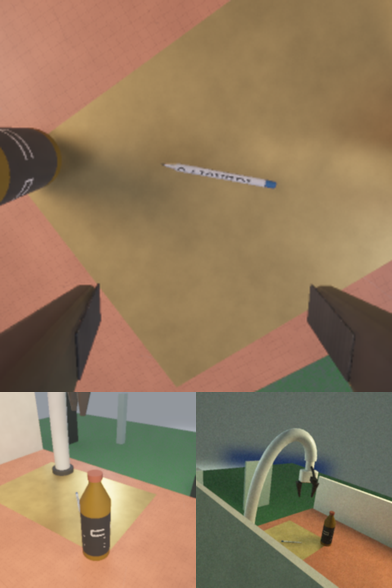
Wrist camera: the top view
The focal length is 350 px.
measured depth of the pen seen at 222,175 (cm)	38
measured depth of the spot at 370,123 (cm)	39
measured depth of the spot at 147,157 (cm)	38
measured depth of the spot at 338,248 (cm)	41
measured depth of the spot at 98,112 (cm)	37
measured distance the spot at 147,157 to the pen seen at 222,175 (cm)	8
